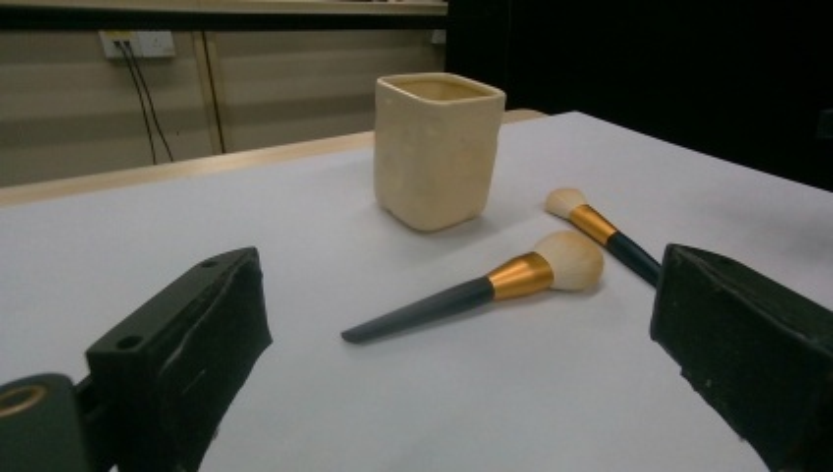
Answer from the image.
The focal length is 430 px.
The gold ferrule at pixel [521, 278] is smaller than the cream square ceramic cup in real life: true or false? true
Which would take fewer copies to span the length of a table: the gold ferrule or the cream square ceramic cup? the cream square ceramic cup
